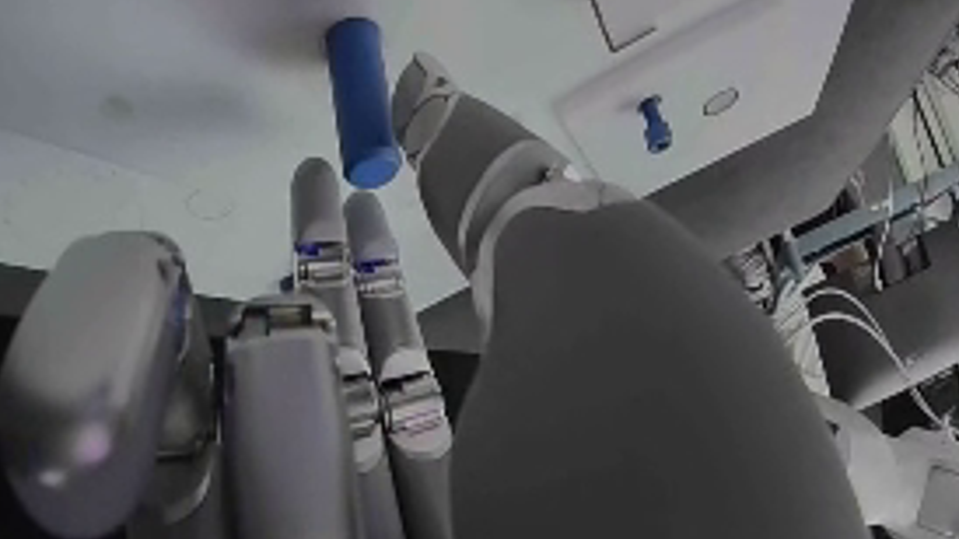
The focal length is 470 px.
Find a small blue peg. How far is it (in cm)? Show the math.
Pixel: (365, 99)
Edges: (348, 18), (375, 187)
Apparent size = √((375 − 348)² + (187 − 18)²) = 171 px
Physical size ≈ 4.3 cm
Depth = focal length × physical size ÷ apparent size = 470 × 4.3 ÷ 171 = 11.8 cm
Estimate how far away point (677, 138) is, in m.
0.265
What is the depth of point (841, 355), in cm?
123.2
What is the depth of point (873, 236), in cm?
120.3
